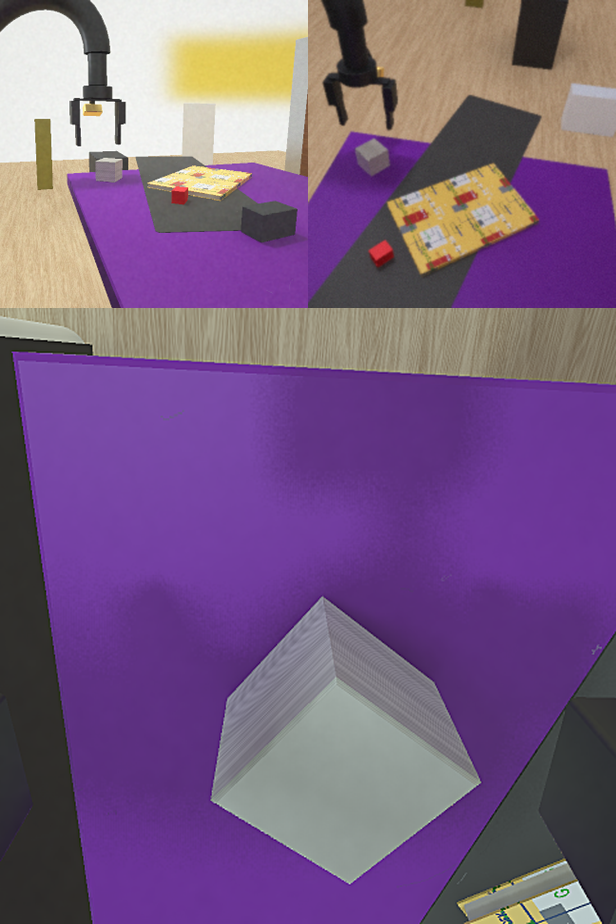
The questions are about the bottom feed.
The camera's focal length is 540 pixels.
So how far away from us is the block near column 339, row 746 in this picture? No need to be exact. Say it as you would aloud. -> one hundred twenty-nine millimetres
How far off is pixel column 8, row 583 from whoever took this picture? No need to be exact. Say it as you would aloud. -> five hundred fifty-three millimetres
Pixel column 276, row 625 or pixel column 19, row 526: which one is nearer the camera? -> pixel column 276, row 625
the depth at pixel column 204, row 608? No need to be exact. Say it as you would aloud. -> one hundred sixty-four millimetres
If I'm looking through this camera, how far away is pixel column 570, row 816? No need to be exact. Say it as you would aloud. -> eighty-five millimetres
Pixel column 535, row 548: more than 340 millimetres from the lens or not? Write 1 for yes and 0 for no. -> 0
